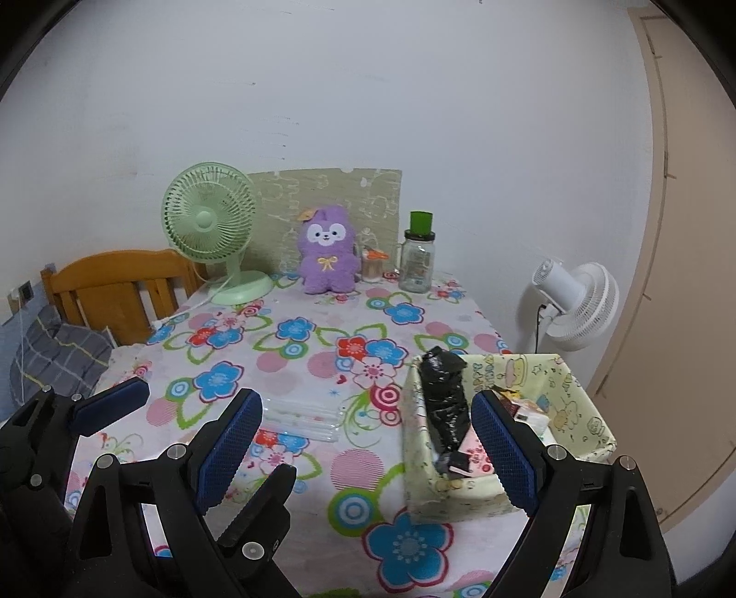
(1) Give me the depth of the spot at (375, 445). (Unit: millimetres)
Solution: The spot at (375, 445) sits about 304 millimetres away.
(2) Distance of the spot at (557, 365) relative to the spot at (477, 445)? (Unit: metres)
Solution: It's about 0.150 metres.
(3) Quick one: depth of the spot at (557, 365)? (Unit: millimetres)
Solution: Somewhere near 286 millimetres.
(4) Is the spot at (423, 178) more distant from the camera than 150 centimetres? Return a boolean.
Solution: false
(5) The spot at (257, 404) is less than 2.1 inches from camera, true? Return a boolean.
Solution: false
